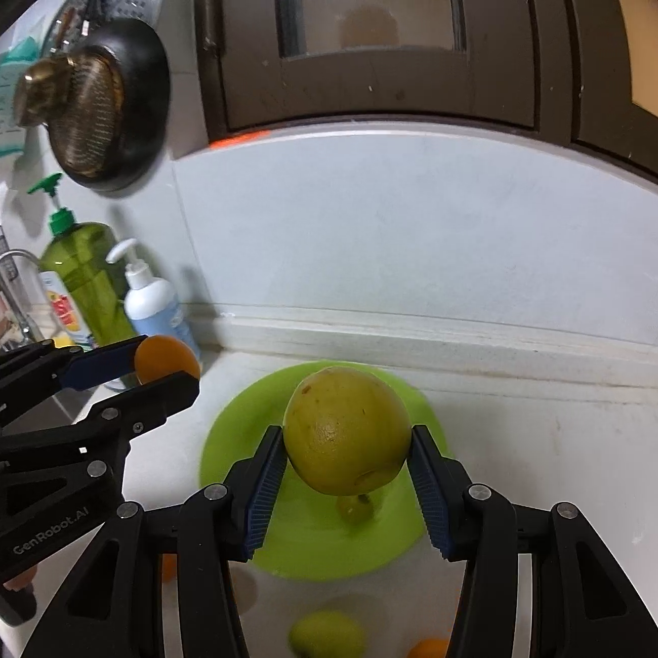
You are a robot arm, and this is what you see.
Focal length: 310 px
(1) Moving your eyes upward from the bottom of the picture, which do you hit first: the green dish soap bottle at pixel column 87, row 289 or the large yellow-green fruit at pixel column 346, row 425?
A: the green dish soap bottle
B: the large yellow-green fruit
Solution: B
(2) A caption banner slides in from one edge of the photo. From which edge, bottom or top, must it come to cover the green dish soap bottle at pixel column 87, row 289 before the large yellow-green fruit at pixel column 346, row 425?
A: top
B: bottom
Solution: A
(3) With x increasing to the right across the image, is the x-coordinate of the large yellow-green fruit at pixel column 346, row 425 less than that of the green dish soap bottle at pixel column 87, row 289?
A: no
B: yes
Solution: A
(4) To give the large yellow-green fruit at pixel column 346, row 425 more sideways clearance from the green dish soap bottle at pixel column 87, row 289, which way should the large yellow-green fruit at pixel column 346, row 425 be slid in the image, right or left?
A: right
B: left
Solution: A
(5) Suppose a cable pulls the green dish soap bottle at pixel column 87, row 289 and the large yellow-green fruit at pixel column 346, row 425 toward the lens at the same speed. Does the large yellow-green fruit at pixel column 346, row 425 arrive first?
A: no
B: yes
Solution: B
